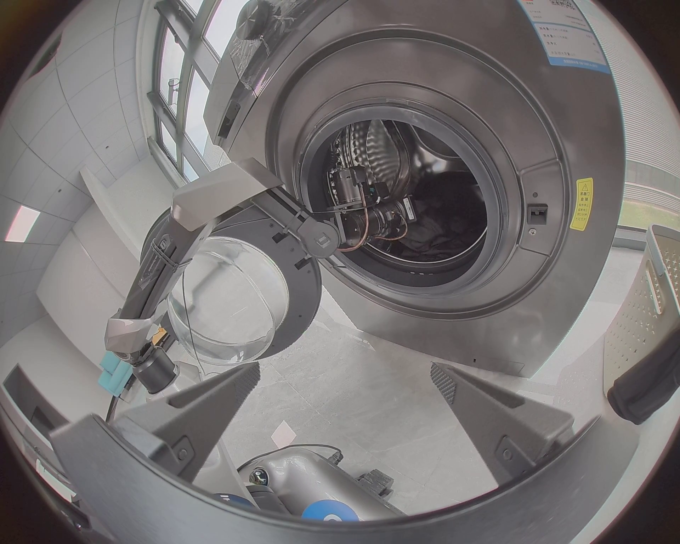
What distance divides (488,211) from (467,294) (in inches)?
6.41

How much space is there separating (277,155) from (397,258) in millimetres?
324

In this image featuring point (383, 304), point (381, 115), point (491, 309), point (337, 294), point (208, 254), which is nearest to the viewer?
point (381, 115)

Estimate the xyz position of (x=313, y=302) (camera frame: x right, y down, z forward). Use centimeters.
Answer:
(-7.1, 8.1, 46.5)

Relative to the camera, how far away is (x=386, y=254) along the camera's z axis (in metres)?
0.427

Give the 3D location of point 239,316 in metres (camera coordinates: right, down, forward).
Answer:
(-0.248, 0.111, 0.409)

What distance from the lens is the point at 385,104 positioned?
5.51 inches

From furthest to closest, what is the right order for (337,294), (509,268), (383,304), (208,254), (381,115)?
(337,294) > (383,304) > (208,254) > (509,268) > (381,115)

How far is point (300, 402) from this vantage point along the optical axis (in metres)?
0.551

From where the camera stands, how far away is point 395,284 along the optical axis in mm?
371

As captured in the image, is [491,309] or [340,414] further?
[340,414]

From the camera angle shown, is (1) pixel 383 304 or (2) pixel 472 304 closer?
(2) pixel 472 304

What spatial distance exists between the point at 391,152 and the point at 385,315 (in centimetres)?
43.4

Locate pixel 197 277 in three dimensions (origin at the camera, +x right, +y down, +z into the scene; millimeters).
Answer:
(-318, 13, 345)

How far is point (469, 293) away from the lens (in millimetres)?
270

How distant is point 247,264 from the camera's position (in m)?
0.366

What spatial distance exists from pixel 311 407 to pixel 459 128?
0.730m

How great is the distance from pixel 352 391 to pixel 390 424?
0.156 meters

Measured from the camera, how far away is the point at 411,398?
0.410 metres

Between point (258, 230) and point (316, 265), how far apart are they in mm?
152

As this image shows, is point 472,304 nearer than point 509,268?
No

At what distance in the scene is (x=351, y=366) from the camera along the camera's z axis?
57.2 cm

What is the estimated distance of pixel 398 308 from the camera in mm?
422
